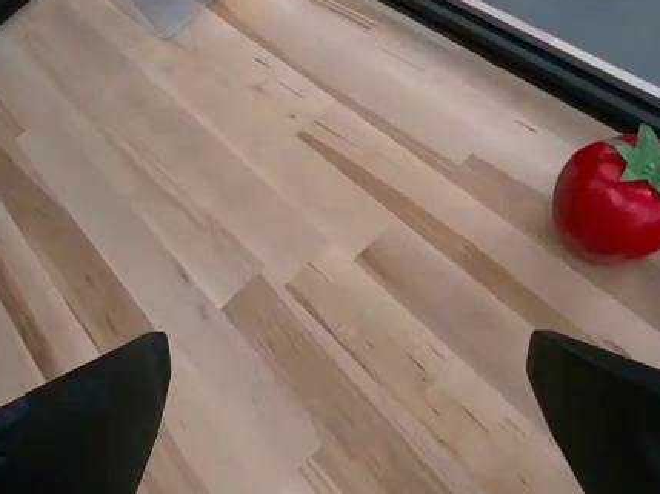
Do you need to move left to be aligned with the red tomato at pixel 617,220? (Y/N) N.
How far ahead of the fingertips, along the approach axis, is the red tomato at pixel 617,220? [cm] 15.3
